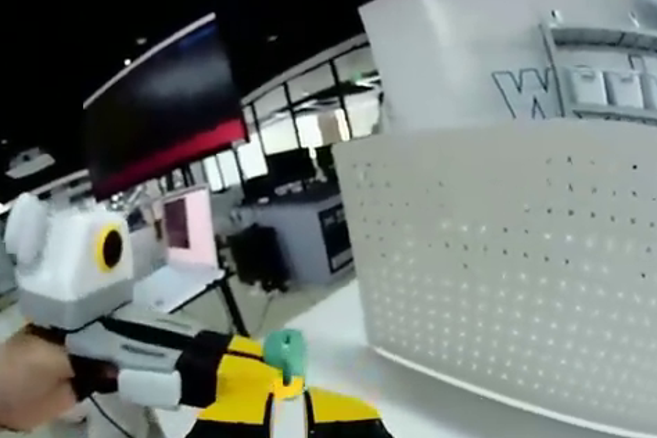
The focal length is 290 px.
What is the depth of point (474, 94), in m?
1.935
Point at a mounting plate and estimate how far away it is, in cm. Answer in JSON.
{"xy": [531, 270], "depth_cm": 23.7}
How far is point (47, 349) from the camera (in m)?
0.121
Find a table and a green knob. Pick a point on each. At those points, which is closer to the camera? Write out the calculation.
Table: pixel (451, 422), depth ≈ 31.5 cm
Green knob: pixel (283, 352), depth ≈ 15.3 cm
Depths: 15.3 < 31.5
Closer: green knob
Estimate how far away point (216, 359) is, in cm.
14.9
